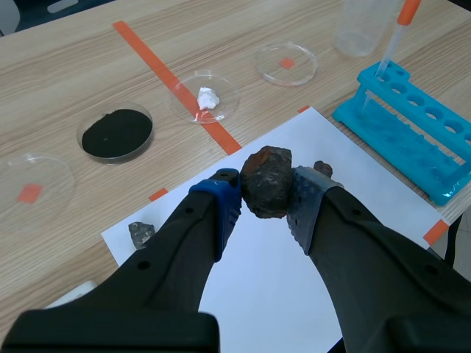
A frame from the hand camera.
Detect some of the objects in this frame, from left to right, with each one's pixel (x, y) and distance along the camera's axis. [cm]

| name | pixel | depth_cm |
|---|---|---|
| clear petri dish | [35, 189] | 30.8 |
| black powder | [120, 132] | 34.6 |
| clear petri dish | [121, 132] | 34.6 |
| clear petri dish | [182, 94] | 38.7 |
| white powder | [207, 98] | 36.5 |
| white paper sheet | [263, 294] | 26.1 |
| clear petri dish | [287, 64] | 42.5 |
| clear plastic cup | [361, 24] | 40.3 |
| plastic pipette with orange cap | [388, 57] | 28.8 |
| blue test tube rack | [437, 173] | 31.3 |

